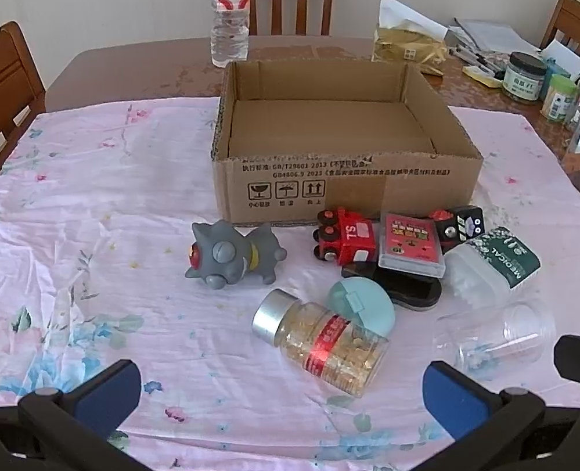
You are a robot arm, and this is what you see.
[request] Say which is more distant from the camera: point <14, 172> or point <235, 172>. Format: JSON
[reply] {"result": "point <14, 172>"}
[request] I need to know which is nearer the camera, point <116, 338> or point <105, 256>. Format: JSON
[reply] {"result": "point <116, 338>"}
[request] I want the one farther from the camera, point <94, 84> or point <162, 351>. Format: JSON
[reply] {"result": "point <94, 84>"}
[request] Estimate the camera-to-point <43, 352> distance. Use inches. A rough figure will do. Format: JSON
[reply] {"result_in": 12}
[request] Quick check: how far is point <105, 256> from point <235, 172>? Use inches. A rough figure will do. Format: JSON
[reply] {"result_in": 6}
